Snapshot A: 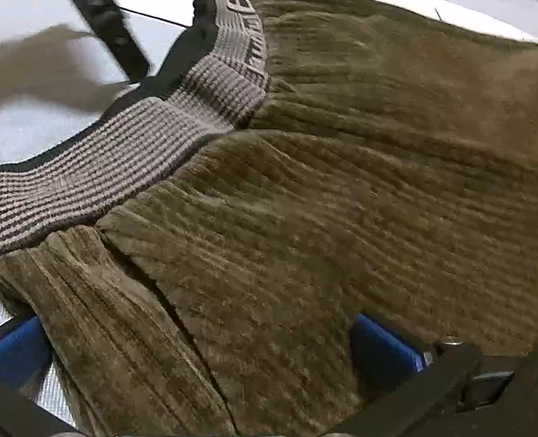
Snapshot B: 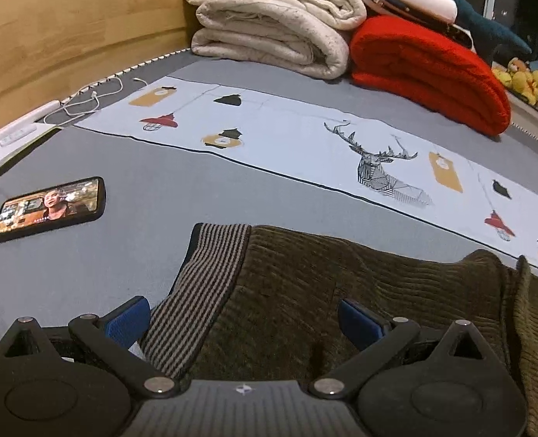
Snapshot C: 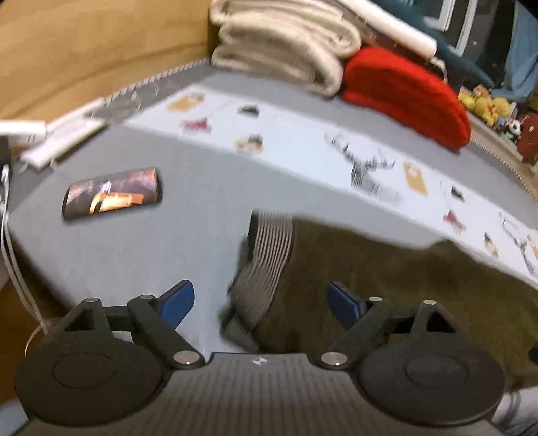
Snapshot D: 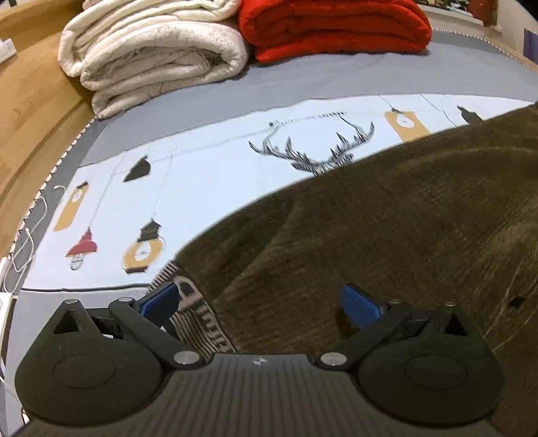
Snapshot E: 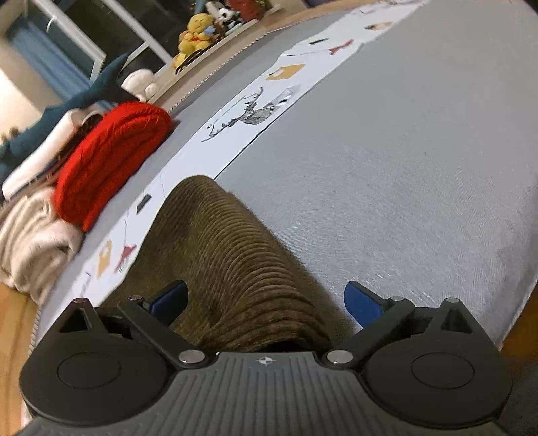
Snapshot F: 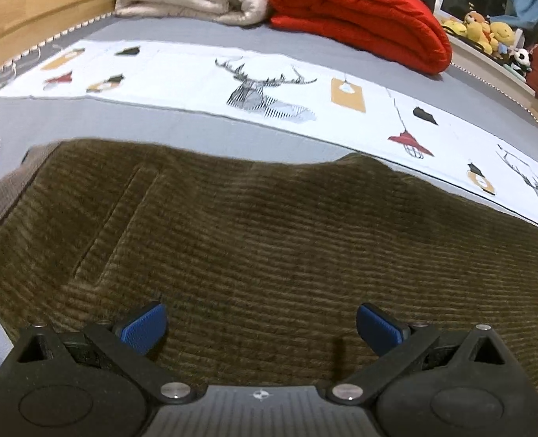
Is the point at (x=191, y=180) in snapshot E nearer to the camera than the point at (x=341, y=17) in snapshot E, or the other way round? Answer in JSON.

{"answer": "point at (x=191, y=180) in snapshot E"}

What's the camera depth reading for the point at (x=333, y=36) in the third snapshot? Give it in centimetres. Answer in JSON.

{"answer_cm": 72.8}

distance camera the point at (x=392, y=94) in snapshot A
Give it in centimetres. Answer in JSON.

{"answer_cm": 26.3}

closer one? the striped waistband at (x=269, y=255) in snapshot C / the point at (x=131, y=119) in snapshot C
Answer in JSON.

{"answer": "striped waistband at (x=269, y=255) in snapshot C"}

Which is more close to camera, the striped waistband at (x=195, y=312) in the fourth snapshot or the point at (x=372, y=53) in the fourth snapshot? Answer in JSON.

{"answer": "striped waistband at (x=195, y=312) in the fourth snapshot"}

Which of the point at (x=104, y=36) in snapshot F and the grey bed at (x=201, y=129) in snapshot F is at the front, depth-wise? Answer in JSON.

{"answer": "grey bed at (x=201, y=129) in snapshot F"}

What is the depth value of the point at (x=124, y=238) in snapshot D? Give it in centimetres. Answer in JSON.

{"answer_cm": 29.6}

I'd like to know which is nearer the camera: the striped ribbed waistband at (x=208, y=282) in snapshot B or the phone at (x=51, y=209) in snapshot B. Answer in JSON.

{"answer": "striped ribbed waistband"}

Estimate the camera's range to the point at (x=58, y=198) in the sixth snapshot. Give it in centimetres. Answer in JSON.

{"answer_cm": 15.9}

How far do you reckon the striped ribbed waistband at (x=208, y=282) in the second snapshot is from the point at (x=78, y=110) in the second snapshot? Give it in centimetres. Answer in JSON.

{"answer_cm": 55.1}

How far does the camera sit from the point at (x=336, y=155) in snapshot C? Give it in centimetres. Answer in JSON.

{"answer_cm": 51.9}

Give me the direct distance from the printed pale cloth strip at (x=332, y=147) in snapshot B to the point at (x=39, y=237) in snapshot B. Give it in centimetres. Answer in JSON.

{"answer_cm": 43.7}

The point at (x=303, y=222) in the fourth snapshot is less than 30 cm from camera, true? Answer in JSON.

{"answer": true}

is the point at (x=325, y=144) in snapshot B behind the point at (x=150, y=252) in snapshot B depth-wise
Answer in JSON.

{"answer": true}

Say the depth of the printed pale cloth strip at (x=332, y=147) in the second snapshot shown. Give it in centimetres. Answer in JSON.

{"answer_cm": 45.5}

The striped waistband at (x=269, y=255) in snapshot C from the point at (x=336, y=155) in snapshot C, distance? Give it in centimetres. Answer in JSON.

{"answer_cm": 36.3}

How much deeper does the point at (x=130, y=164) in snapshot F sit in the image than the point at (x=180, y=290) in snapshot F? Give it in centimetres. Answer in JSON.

{"answer_cm": 3.5}

